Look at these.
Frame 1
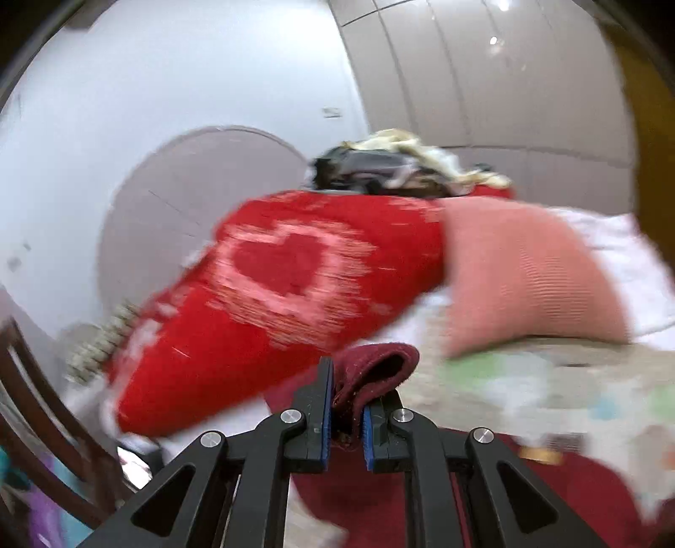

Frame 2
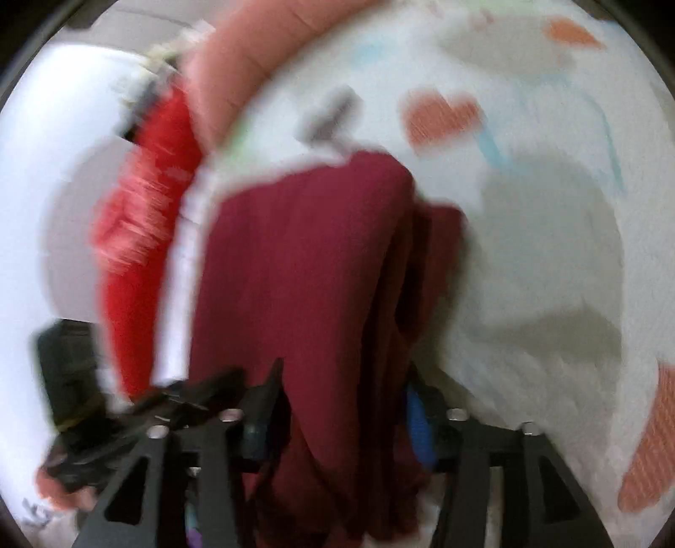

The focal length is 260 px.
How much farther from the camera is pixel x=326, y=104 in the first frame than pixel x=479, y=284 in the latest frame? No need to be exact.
142 cm
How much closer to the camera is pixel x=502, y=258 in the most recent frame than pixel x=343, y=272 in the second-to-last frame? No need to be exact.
39 cm
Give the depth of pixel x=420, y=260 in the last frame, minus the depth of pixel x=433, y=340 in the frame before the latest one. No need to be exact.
-34 cm
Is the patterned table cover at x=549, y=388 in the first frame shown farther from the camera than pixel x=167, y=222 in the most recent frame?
No
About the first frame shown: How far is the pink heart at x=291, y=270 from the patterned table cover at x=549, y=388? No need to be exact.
51 cm
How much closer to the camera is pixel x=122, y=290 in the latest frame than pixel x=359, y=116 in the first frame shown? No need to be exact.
136 cm
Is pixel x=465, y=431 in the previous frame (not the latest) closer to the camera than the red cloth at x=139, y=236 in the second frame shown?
Yes
